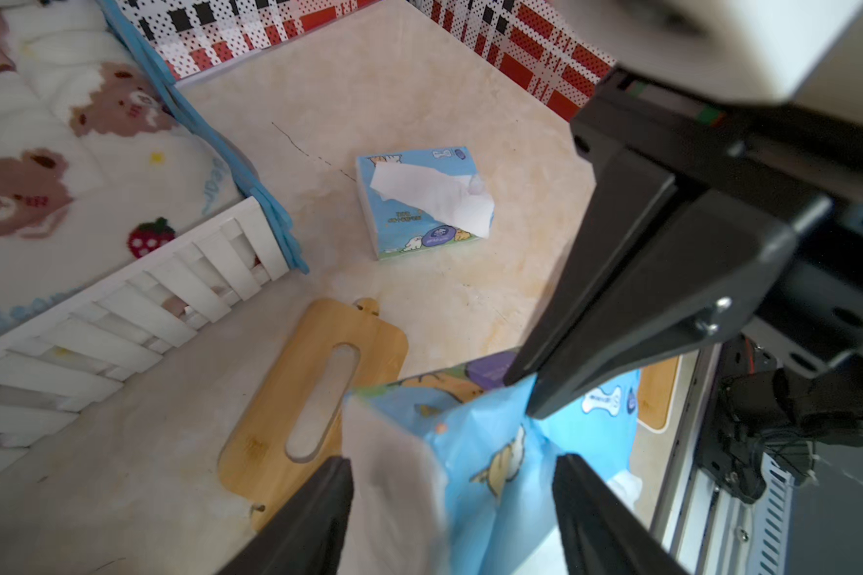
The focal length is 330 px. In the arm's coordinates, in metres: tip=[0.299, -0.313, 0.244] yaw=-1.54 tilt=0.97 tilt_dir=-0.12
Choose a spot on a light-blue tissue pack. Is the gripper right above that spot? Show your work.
Light-blue tissue pack: at (495, 449)
Spot straight below the gripper: (450, 474)
Gap right in the image ≈ 0.012 m
Gap up in the image ≈ 0.006 m
Image right, in the arm's axes = (cos(yaw), sin(yaw)) = (cos(-1.54), sin(-1.54)) = (0.031, -1.000)
Image up, in the arm's axes = (-sin(yaw), cos(yaw)) = (1.000, 0.031)
Move = gap right × image right + gap up × image up = 0.012 × (0.031, -1.000) + 0.006 × (1.000, 0.031) = (0.006, -0.012) m
New position = tip + move = (0.299, -0.313) + (0.006, -0.012) = (0.305, -0.325) m
Distance to move = √(0.006² + (-0.012)²) = 0.013 m
Lined up (within 0.02 m)? 0.013 < 0.02, so yes
